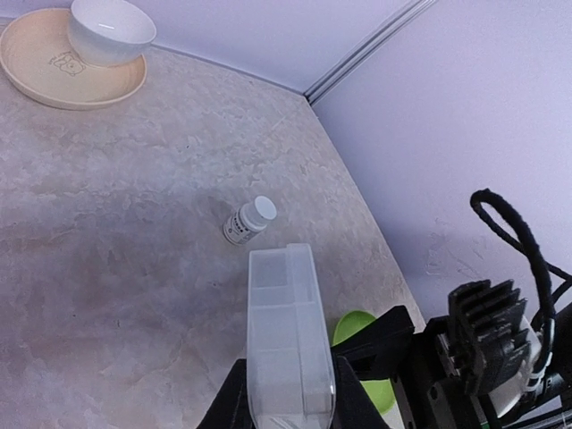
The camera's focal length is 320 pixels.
<question>With view-space z negative in front of the camera, would the small white bottle at pixel (251, 219) or the lid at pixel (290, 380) have a z of smaller magnitude? Answer the small white bottle at pixel (251, 219) or the lid.</question>
<answer>the lid</answer>
<question>If this picture were rotated 90 degrees counterclockwise, which of the small white bottle at pixel (251, 219) or the lid would be further left?</question>
<answer>the small white bottle</answer>
<question>Which would a lidar pulse from the camera bounce back from later: the lid or the small white bottle at pixel (251, 219)?</question>
<answer>the small white bottle</answer>
<question>Which side edge of the frame is the white bowl at pixel (105, 42) closest to: right or left?</question>
<answer>left</answer>
